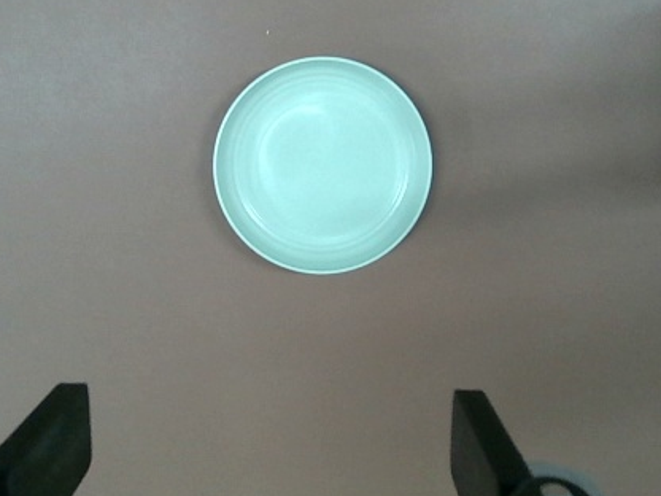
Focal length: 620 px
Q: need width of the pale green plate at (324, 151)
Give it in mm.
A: 187 mm
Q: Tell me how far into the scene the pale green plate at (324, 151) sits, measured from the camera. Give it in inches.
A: Close to 21.3 in.
